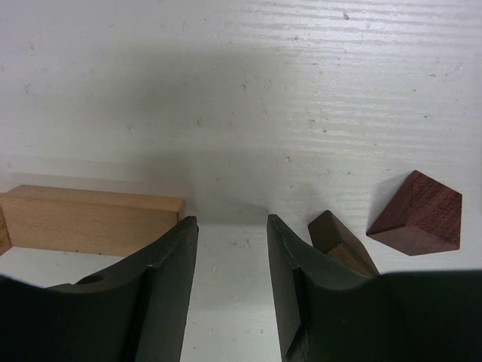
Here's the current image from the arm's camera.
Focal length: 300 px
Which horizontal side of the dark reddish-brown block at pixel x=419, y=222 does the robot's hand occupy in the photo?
left
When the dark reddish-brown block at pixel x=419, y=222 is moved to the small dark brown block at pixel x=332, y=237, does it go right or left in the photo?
left
